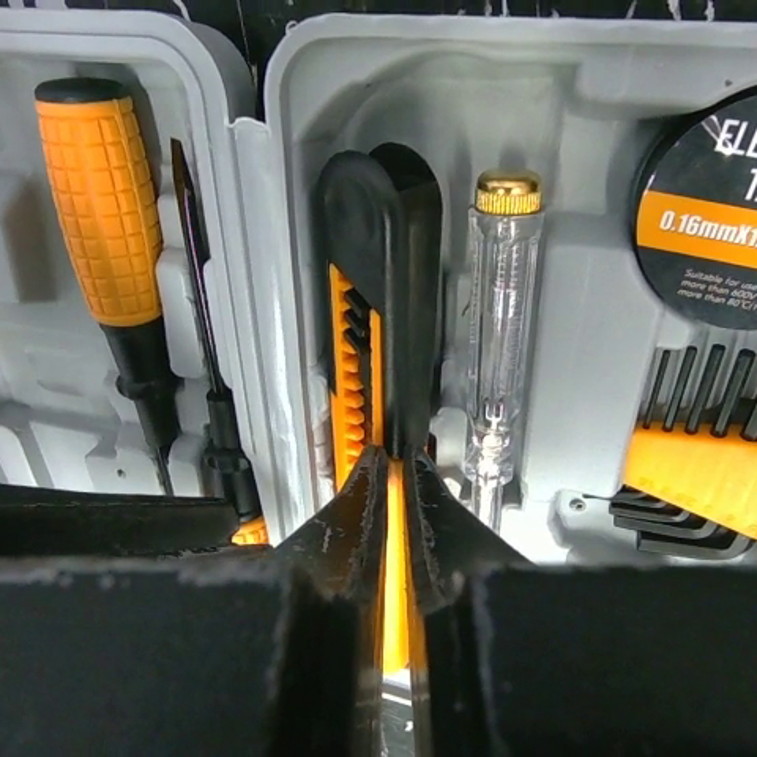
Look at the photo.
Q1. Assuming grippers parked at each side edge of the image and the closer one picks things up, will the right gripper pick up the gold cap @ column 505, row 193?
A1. yes

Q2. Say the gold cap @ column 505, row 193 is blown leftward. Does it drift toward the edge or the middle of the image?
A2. the middle

